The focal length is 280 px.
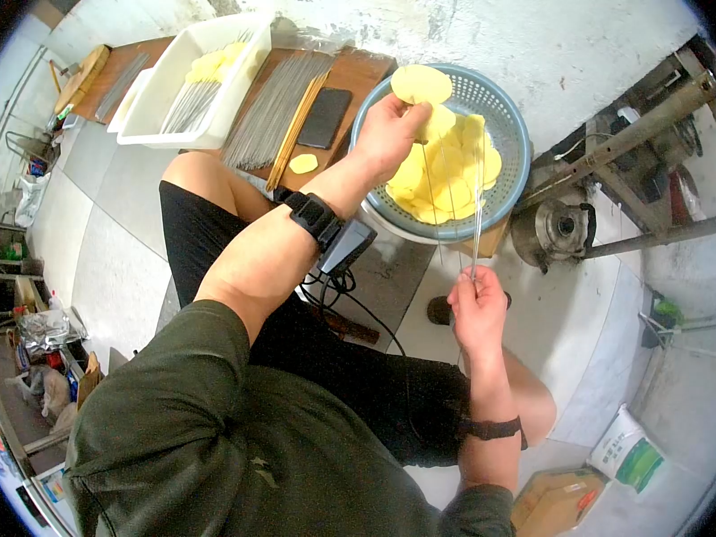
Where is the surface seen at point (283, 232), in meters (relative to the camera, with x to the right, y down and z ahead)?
(-0.077, -0.038, 0.276)

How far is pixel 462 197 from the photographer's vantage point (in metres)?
0.508

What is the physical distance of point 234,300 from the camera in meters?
0.256

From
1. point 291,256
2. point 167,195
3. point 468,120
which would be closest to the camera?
point 291,256

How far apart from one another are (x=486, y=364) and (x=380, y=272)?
0.517 metres

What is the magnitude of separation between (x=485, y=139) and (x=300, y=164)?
1.245ft

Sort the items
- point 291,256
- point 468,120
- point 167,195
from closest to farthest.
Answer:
point 291,256, point 167,195, point 468,120

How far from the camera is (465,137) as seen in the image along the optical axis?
0.481m

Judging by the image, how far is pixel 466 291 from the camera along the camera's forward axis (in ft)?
1.105

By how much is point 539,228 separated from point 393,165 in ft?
1.907

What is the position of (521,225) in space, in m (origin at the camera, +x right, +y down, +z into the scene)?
(0.477, -0.127, 0.695)

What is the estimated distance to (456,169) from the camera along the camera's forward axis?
501 millimetres

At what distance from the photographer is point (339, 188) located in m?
0.289

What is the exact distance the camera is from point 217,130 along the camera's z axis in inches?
18.68

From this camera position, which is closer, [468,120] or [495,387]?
[495,387]

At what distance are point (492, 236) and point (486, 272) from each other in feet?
0.954

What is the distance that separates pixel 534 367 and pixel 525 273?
0.336 metres

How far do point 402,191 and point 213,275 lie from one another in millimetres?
409

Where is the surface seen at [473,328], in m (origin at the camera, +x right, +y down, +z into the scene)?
(0.144, 0.075, 0.316)

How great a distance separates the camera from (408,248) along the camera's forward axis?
80.1 cm

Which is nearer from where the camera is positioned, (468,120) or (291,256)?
(291,256)

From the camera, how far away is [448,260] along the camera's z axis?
0.782m
